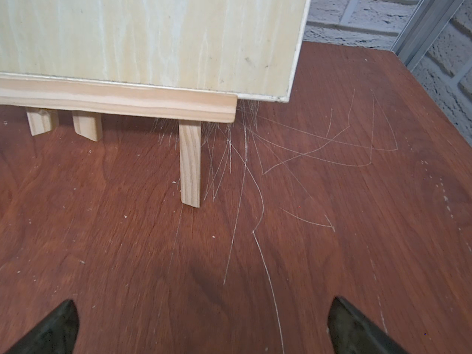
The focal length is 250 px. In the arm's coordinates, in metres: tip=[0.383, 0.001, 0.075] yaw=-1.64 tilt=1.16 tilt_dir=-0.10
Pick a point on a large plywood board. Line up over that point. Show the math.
Large plywood board: at (188, 19)
Going straight down, the gripper lands at: (197, 342)
Offset right in the picture ≈ -0.015 m
Offset up in the picture ≈ 0.114 m
Picture right, in the arm's axes = (cos(yaw), sin(yaw)) = (cos(-1.64), sin(-1.64)) = (-0.069, -0.998)
Picture up, in the arm's axes = (-sin(yaw), cos(yaw)) = (0.998, -0.069)
Move = offset right × picture right + offset up × picture up = -0.015 × (-0.069, -0.998) + 0.114 × (0.998, -0.069) = (0.115, 0.007) m
Goal = tip + move = (0.383, 0.001) + (0.115, 0.007) = (0.498, 0.008) m
Length of the move = √(0.115² + 0.007²) = 0.115 m
Lined up before the move (within 0.02 m)? 0.115 ≥ 0.02, so no
